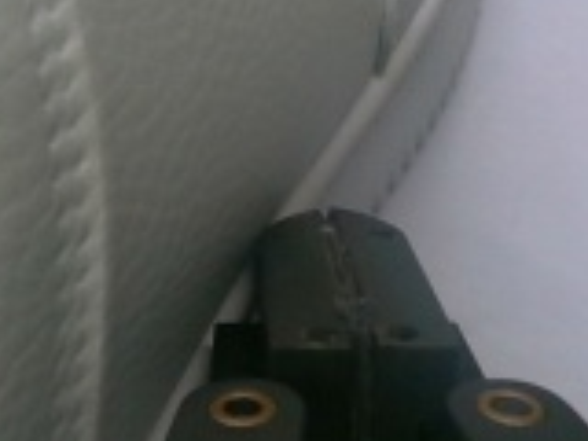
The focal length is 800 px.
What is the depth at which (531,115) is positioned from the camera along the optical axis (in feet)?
0.508

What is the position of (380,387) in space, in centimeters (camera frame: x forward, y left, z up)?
(7.7, -0.8, -1.6)

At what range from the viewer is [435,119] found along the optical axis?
0.155m

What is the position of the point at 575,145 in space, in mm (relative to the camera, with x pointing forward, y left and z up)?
(151, -52, 14)

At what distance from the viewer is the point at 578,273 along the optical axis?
13.8 centimetres

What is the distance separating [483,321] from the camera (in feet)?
0.440

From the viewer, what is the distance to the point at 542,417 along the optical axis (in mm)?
70

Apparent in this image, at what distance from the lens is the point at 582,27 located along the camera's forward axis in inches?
6.48

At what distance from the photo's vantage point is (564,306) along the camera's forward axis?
13.5cm

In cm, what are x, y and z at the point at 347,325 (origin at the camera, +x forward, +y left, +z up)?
(8.0, -0.5, -1.0)

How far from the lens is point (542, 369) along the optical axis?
129 mm

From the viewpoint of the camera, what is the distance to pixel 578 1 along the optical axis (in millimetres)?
168
